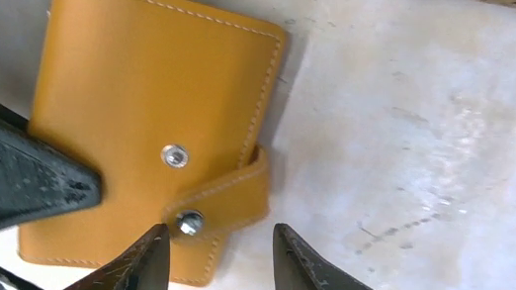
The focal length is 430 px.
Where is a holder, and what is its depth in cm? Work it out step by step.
Pixel: (150, 101)
Endpoints: (30, 110), (269, 162)
Apparent span = sqrt((269 - 30)**2 + (162 - 110)**2) = 245 px
True span ~ 8.2 cm
Distance = focal length * true span / apparent span = 430 * 8.2 / 245 = 14.4 cm
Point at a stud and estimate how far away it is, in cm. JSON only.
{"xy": [175, 155], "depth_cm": 14.9}
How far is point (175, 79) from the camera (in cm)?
13.9
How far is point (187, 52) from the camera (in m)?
0.136
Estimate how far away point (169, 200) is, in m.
0.156
